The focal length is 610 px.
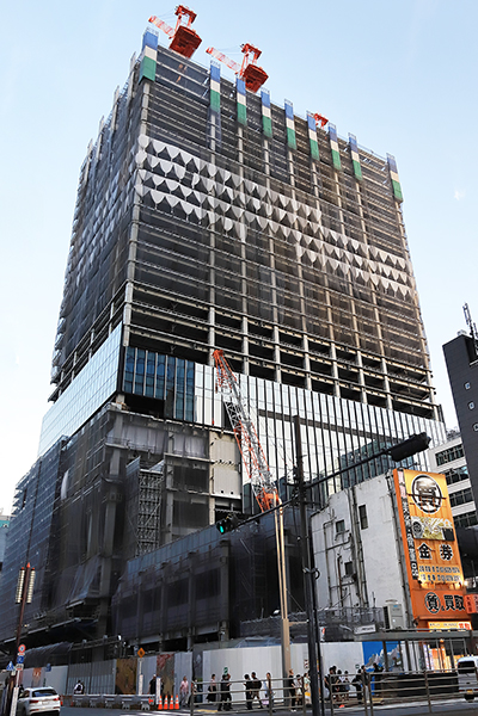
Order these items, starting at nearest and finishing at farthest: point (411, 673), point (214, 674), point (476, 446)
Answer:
point (411, 673) < point (214, 674) < point (476, 446)

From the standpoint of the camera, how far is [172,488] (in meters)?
78.8

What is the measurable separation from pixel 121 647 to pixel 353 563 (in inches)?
1093

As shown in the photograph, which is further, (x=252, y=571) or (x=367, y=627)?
(x=252, y=571)

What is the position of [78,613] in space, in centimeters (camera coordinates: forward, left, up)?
(7362, 1926, -3072)

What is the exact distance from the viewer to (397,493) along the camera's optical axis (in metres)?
44.7

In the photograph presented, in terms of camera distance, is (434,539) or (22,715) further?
(434,539)

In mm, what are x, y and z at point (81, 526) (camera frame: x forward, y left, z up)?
(78812, 20159, -21692)

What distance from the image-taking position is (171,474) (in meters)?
79.8

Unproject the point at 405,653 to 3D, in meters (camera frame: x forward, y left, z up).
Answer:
(38.91, -10.56, -18.73)

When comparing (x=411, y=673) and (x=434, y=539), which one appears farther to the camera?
(x=434, y=539)

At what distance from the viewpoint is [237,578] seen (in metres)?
53.8

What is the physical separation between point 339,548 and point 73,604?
3858cm

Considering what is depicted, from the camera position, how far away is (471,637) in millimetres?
42531

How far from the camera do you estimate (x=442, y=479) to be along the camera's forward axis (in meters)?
47.1

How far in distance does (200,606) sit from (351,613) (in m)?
18.7

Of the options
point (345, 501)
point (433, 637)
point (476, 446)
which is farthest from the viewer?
point (476, 446)

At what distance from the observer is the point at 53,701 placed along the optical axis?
2955cm

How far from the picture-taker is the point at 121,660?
134 feet

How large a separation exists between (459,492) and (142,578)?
135ft

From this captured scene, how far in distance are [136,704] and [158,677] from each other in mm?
3277

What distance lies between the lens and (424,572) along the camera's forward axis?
43125mm

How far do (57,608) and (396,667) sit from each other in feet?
176
